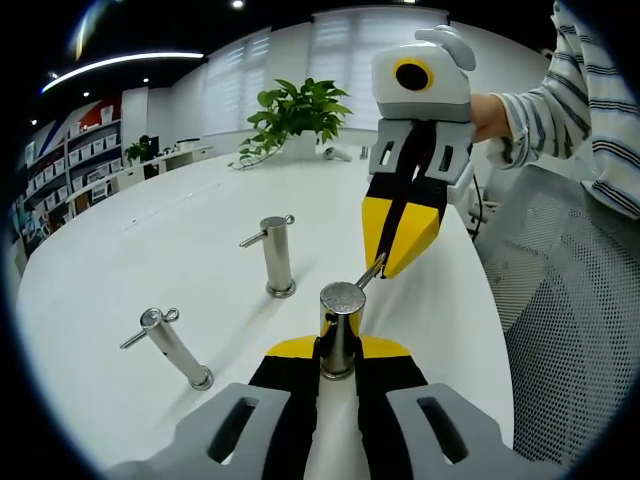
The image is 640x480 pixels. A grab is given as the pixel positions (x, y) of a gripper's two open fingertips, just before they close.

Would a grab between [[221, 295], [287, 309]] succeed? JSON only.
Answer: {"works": false, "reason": "misses"}

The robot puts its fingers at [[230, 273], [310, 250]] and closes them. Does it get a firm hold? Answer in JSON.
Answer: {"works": true}

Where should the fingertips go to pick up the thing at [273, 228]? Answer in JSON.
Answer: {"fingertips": [[249, 255], [303, 261]]}

